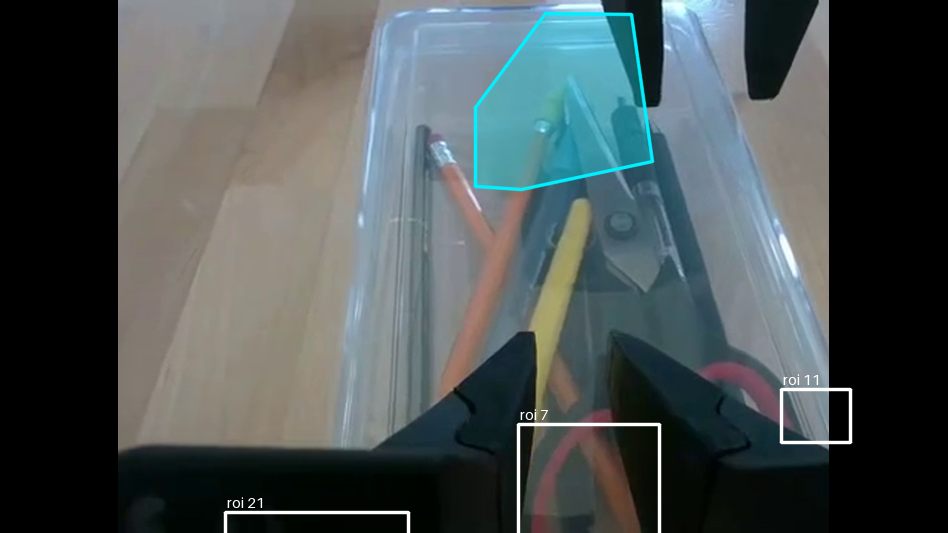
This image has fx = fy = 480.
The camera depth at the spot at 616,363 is 3.8 in.
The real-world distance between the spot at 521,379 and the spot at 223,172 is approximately 5.6 in.
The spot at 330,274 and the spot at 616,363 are 3.8 in apart.
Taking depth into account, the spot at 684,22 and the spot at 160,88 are 8.5 in apart.
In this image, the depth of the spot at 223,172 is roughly 6.9 in.
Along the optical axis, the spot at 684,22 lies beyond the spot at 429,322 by 2.0 in.
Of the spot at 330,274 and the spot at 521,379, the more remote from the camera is the spot at 330,274.
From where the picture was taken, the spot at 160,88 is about 7.7 in away.
